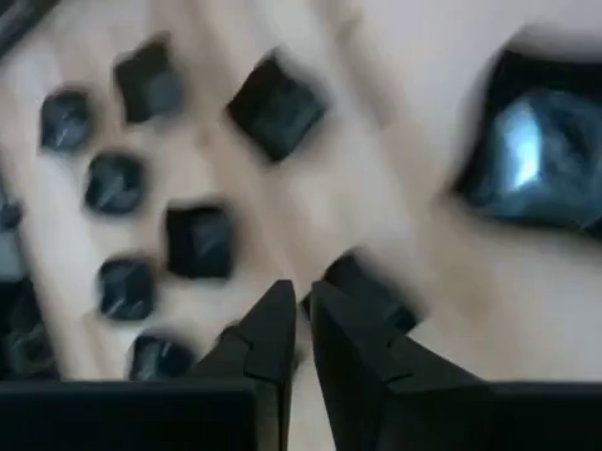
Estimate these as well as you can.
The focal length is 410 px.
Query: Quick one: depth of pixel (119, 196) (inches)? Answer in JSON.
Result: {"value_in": 18.4}
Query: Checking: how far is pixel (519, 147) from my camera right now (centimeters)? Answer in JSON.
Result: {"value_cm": 35.4}
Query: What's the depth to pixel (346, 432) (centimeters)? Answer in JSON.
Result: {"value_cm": 7.9}
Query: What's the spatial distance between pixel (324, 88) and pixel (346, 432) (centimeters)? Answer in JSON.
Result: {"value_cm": 38.6}
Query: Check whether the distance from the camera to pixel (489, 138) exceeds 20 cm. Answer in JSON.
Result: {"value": true}
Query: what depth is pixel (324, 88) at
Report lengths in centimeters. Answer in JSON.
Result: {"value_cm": 42.0}
